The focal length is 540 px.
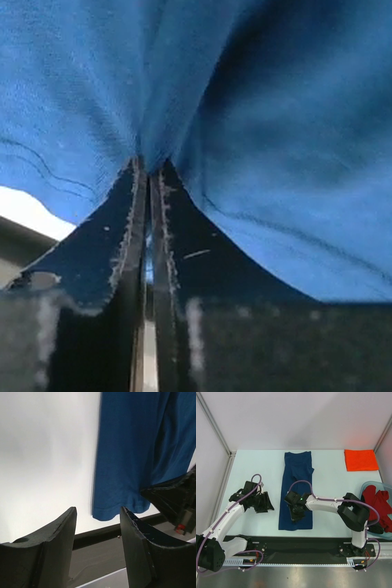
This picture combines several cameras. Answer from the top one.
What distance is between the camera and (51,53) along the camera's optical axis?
141 mm

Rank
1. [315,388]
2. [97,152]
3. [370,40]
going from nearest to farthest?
[315,388]
[370,40]
[97,152]

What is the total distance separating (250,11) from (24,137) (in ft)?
0.28

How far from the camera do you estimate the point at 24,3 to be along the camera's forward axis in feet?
0.43

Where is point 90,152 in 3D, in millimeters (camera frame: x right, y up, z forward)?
(-32, 13, 164)

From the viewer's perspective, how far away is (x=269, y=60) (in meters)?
0.13

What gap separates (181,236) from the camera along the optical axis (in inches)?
3.72

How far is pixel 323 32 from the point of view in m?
0.12

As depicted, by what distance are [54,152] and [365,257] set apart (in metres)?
0.10

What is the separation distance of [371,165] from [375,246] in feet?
0.12

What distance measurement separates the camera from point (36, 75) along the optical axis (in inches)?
5.85

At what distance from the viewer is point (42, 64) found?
0.475 feet

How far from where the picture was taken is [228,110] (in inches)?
5.56

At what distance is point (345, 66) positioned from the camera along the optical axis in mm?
121

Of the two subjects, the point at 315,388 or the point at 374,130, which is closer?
the point at 315,388

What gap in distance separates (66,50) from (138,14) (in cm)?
2.7

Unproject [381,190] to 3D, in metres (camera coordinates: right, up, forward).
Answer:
(0.047, 0.002, 0.144)

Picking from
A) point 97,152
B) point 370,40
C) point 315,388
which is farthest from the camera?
point 97,152

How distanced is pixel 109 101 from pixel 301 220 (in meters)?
0.07

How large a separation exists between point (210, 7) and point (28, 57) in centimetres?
5.6

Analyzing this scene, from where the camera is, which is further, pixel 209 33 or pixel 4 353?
pixel 209 33

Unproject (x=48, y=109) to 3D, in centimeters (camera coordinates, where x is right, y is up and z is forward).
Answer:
(-4.3, 2.5, 15.7)
